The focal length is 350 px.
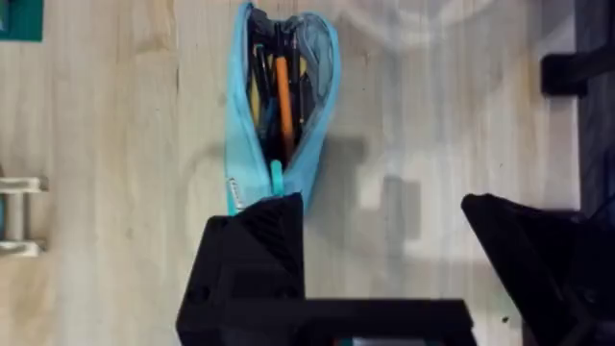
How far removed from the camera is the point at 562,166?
39.3 centimetres

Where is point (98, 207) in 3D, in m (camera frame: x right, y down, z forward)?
(-0.227, 0.034, 0.385)

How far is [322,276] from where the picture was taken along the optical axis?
38.6 cm

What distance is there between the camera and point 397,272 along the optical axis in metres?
0.39

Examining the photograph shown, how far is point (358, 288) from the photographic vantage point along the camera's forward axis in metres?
0.39

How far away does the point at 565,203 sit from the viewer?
0.39m

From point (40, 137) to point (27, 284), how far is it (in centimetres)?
16.0

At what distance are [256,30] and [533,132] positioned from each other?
1.064ft

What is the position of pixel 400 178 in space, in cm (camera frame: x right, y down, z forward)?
(10.7, 0.2, 39.1)

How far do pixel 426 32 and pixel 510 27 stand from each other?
0.10m

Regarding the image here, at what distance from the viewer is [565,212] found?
392 mm

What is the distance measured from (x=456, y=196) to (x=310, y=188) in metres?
0.17

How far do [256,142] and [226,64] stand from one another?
0.474 feet

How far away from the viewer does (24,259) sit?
15.02 inches

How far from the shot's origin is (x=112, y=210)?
0.39m

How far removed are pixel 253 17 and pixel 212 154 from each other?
0.483 ft

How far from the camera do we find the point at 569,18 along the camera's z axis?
39.4 cm

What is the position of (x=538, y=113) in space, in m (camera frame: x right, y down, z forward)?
(0.263, -0.070, 0.393)
